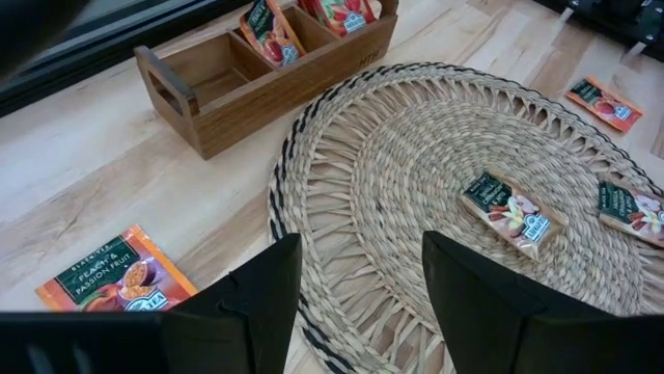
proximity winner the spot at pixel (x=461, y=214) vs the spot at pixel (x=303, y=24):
the spot at pixel (x=461, y=214)
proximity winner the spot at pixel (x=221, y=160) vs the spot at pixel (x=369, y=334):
the spot at pixel (x=369, y=334)
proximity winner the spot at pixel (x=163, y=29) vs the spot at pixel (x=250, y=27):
the spot at pixel (x=250, y=27)
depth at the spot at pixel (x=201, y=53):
0.29 metres
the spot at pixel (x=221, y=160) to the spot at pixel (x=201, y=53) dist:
0.10 metres
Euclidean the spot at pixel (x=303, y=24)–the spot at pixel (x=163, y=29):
0.15 metres
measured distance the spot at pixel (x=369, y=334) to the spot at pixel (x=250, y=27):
0.27 metres
